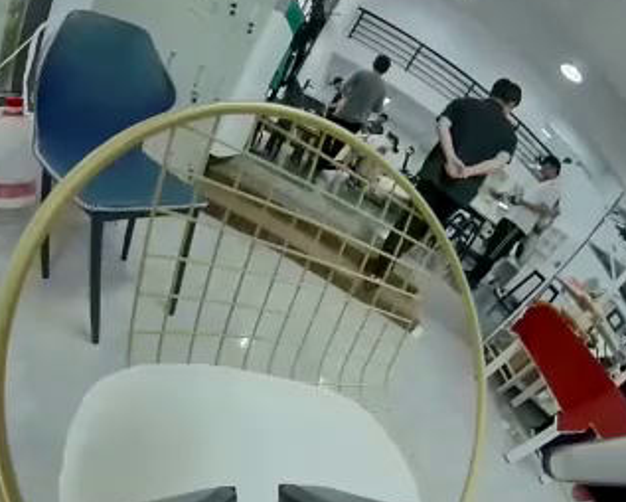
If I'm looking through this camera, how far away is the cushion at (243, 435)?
Seen from the camera, the cushion at (243, 435) lies at a depth of 260 millimetres.
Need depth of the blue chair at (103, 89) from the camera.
Seen from the camera, the blue chair at (103, 89) lies at a depth of 725 millimetres.
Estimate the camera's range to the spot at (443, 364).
In camera coordinates, the spot at (443, 364) has a depth of 1942 millimetres.
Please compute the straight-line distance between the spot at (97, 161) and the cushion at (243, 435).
The distance separating the spot at (97, 161) and the cushion at (243, 435) is roughly 278 millimetres.
